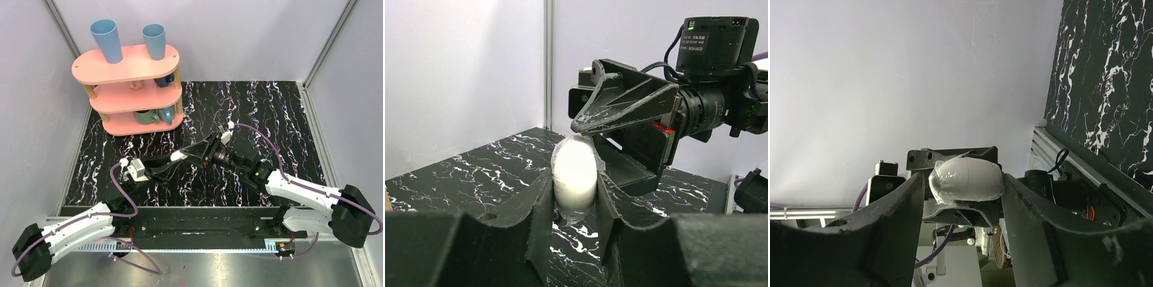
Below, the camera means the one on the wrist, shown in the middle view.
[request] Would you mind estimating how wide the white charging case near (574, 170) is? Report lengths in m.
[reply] 0.023 metres.
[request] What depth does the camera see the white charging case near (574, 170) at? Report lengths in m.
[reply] 0.122 metres.
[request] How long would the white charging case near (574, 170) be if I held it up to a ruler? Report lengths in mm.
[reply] 48 millimetres.
